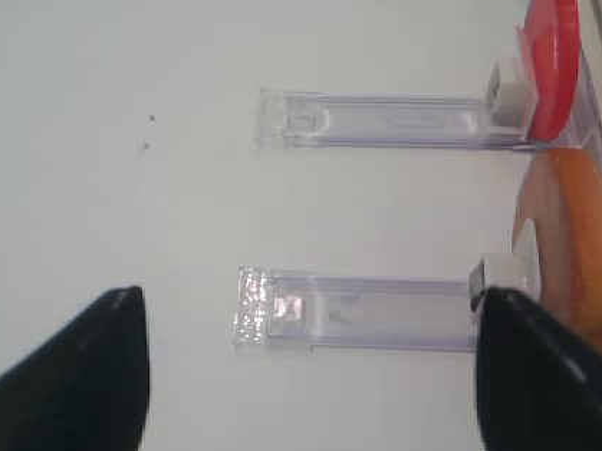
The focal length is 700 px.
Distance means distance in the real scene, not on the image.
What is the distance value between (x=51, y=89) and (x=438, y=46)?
0.235 meters

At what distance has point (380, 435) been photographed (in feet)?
1.018

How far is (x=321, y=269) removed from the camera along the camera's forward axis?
1.146ft

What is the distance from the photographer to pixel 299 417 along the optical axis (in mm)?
316

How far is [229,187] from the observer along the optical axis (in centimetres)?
37.6

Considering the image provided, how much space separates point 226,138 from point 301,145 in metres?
0.043

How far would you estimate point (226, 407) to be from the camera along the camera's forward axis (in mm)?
320

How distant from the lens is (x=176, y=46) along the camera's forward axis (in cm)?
43.0

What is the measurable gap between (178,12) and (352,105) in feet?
0.450

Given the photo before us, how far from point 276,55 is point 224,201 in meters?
0.108

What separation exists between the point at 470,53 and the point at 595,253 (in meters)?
0.207

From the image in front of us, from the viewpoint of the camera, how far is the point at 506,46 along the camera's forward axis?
418 millimetres

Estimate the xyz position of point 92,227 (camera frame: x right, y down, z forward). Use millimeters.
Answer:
(-108, 1, 368)

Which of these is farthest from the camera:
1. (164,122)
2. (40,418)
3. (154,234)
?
(164,122)

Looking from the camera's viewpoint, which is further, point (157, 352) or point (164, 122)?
point (164, 122)

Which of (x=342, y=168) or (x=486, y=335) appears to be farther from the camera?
(x=342, y=168)

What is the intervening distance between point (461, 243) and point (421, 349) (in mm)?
60

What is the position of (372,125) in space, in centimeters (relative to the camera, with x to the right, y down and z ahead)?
(4.1, -5.6, 39.2)

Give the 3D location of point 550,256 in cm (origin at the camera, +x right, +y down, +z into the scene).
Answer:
(9.4, 1.1, 26.8)

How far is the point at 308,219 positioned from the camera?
0.364 m

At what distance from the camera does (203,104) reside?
15.99 inches

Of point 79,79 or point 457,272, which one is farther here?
point 79,79

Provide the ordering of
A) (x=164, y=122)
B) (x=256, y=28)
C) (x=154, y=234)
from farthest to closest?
(x=256, y=28) > (x=164, y=122) > (x=154, y=234)
